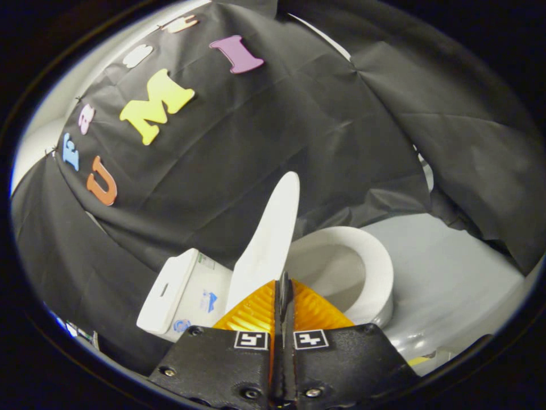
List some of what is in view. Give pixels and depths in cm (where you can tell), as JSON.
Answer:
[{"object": "tank", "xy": [183, 293], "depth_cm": 40.1}, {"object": "seat ring", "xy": [373, 267]}, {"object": "bowl", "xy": [331, 273]}, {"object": "pale grey floor", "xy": [450, 273]}, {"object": "white wall", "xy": [41, 136]}]

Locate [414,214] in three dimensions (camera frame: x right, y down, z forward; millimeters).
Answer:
(751, 58, 759)

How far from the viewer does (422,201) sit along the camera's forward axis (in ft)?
2.411

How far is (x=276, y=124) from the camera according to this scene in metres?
0.779

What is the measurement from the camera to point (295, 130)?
796 mm

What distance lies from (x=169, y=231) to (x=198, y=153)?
2.113ft

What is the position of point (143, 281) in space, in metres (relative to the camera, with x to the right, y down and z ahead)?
(-0.958, 0.622, 0.964)

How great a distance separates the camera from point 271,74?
2.052ft

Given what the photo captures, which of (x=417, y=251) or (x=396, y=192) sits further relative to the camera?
(x=396, y=192)

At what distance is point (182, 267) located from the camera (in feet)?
1.597

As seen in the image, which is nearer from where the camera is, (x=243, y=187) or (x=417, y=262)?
(x=417, y=262)

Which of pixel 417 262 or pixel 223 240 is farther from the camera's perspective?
pixel 223 240

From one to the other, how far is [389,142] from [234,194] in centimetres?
85.3

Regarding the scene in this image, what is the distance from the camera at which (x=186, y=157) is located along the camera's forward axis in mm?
834

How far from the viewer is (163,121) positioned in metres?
0.697

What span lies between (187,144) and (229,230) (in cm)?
63.6

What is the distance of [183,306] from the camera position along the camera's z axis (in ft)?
1.201

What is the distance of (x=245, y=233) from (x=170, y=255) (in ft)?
2.101
